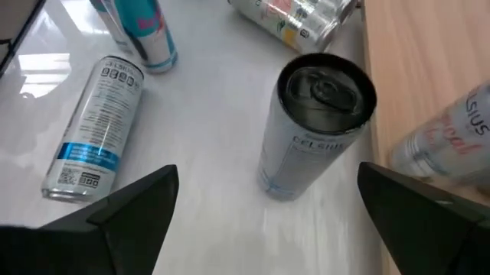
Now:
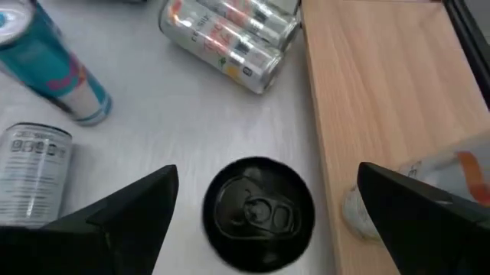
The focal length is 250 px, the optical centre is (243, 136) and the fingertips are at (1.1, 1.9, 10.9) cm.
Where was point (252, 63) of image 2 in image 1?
[309, 27]
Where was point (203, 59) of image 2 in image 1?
[262, 27]
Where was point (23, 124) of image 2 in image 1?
[112, 57]
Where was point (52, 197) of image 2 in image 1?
[126, 120]
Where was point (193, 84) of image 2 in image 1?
[249, 49]
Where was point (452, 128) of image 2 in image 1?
out of view
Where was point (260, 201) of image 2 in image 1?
[325, 85]
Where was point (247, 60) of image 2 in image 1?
[305, 24]
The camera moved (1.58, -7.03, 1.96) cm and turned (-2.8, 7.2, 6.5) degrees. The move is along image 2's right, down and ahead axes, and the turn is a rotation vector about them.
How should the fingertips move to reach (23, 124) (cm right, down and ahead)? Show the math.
Same point in image 1: (112, 57)
Lens distortion: small
With the camera's turn undone = (112, 57) rotated by (2.8, -7.2, -6.5) degrees = (56, 55)
Shift in y = 55 - 124 = -69 px
Pixels from centre = 55 - 136 = -81 px
Depth = (focal length * move down - pixels from centre * move ahead) / shift = (250 * (-7.03) - (-81) * 1.96) / (-69) = (-1757.5 - (-158.76)) / (-69) = -1598.74 / (-69) = 23.2 cm
Right of the camera ~ -20.8 cm
Down from the camera ~ -1.1 cm
From the fingertips = (right, down, depth) - fingertips = (-20.8, -1.1, 23.2) - (1.1, 1.9, 10.9) = (-21.9, -3.0, 12.3) cm
Would the fingertips close on that exact spot? no
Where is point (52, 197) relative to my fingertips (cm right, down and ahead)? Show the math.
Same point in image 1: (126, 120)
Lens distortion: small
With the camera's turn undone = (126, 120) rotated by (2.8, -7.2, -6.5) degrees = (83, 122)
Shift in y = 122 - 197 = -75 px
Pixels from centre = 122 - 136 = -14 px
Depth = (focal length * move down - pixels from centre * move ahead) / shift = (250 * (-7.03) - (-14) * 1.96) / (-75) = (-1757.5 - (-27.44)) / (-75) = -1730.06 / (-75) = 23.1 cm
Right of the camera ~ -17.9 cm
Down from the camera ~ 5.7 cm
From the fingertips = (right, down, depth) - fingertips = (-17.9, 5.7, 23.1) - (1.1, 1.9, 10.9) = (-19.0, 3.8, 12.2) cm
Would the fingertips close on that exact spot? no
